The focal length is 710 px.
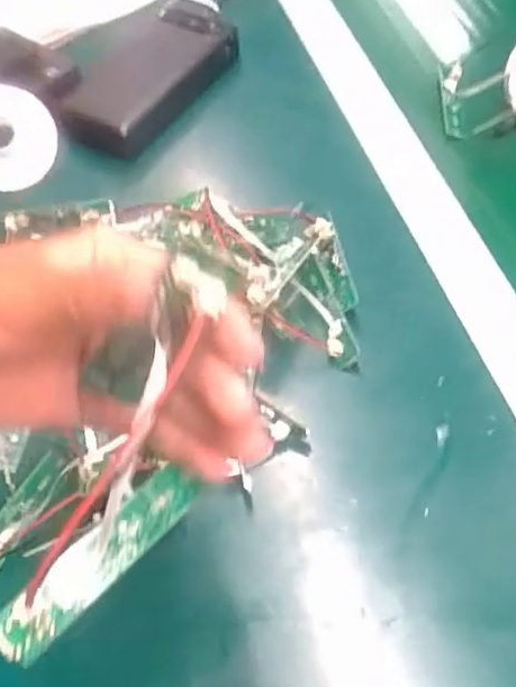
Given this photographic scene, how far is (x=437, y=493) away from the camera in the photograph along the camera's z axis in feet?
1.214

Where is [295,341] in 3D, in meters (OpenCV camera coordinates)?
(0.023, 0.000, 0.434)

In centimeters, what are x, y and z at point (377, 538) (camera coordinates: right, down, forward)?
(6.3, 10.3, 36.1)

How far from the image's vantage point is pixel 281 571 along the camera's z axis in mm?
354

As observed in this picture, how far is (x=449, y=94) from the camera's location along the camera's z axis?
55.4 cm

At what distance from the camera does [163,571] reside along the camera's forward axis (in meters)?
0.358

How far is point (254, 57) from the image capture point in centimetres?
57.8

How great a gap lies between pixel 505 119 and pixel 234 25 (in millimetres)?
226

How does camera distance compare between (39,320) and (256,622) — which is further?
(256,622)

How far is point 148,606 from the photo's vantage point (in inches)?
13.78

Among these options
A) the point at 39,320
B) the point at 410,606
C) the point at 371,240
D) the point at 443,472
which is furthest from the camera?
the point at 371,240

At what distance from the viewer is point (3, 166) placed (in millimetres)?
528

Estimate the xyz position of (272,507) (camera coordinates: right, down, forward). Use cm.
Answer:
(0.8, 8.9, 37.7)

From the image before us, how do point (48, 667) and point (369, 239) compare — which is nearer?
point (48, 667)

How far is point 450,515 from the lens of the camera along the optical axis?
36.2 cm

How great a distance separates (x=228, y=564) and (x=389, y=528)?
0.283 ft

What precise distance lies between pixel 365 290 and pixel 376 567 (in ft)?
0.583

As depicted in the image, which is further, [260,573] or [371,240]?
[371,240]

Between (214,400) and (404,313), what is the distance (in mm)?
252

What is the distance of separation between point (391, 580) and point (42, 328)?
21.9 centimetres

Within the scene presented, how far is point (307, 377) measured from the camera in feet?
1.396

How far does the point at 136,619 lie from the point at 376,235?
280 millimetres

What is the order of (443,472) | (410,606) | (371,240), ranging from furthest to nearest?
1. (371,240)
2. (443,472)
3. (410,606)
